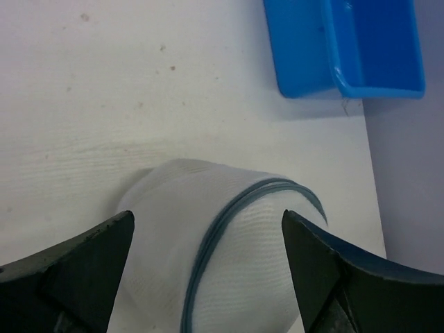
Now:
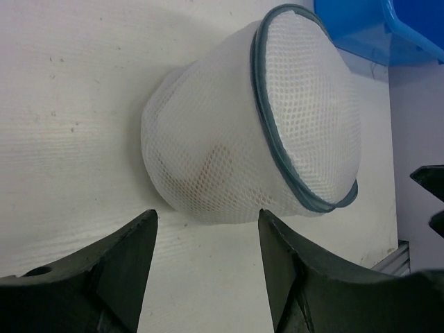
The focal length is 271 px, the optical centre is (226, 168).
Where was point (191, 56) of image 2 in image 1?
[144, 160]
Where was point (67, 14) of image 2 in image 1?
[11, 162]
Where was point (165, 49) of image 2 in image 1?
[116, 163]
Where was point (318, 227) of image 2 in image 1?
hidden
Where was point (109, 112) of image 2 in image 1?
hidden
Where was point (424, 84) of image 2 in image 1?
[398, 114]
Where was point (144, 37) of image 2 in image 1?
[93, 158]
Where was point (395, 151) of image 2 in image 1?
[377, 179]
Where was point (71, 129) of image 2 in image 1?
hidden
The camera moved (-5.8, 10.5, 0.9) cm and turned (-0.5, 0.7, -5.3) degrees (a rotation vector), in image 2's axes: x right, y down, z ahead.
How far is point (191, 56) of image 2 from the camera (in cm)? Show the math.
Match in image 1: (144, 160)
Lens distortion: small
Corrected for the turn = (144, 160) rotated by (0.5, -0.7, 5.3) degrees = (142, 150)
Parallax in y = 150 - 56 = 94 px
Pixels from centre = 150 - 168 = -18 px
Depth = (focal length * move down - pixels from centre * move ahead) / parallax = (271 * 10.5 - (-18) * 0.9) / 94 = (2845.5 - (-16.2)) / 94 = 2861.7 / 94 = 30.4 cm
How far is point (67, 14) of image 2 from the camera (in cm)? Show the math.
Match in image 1: (11, 162)
Lens distortion: small
Corrected for the turn = (11, 162) rotated by (0.5, -0.7, 5.3) degrees = (7, 139)
Parallax in y = 139 - 14 = 125 px
Pixels from centre = 139 - 168 = -29 px
Depth = (focal length * move down - pixels from centre * move ahead) / parallax = (271 * 10.5 - (-29) * 0.9) / 125 = (2845.5 - (-26.1)) / 125 = 2871.6 / 125 = 23.0 cm
